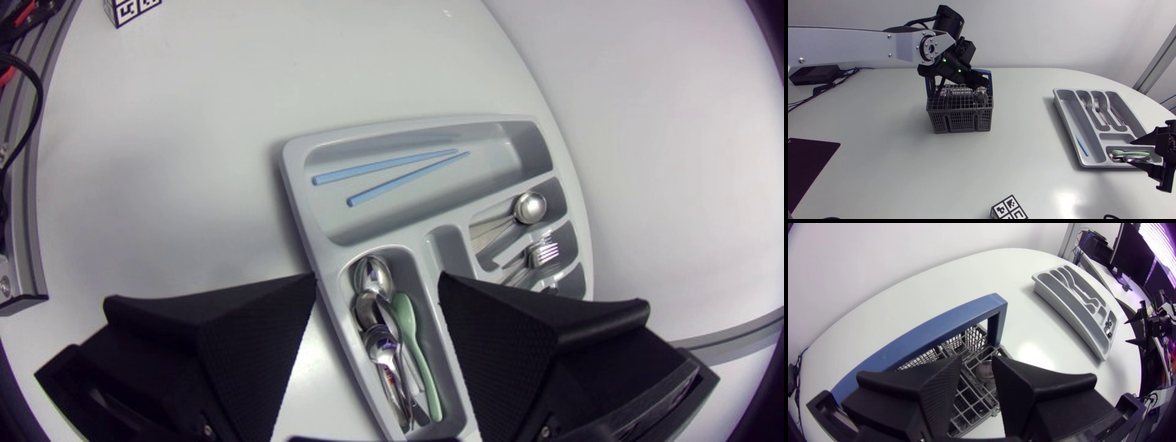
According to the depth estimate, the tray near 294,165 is 178 mm from the camera.
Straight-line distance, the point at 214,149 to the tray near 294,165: 70 mm.
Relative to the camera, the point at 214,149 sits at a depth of 180 mm.
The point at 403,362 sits 201 mm from the camera.
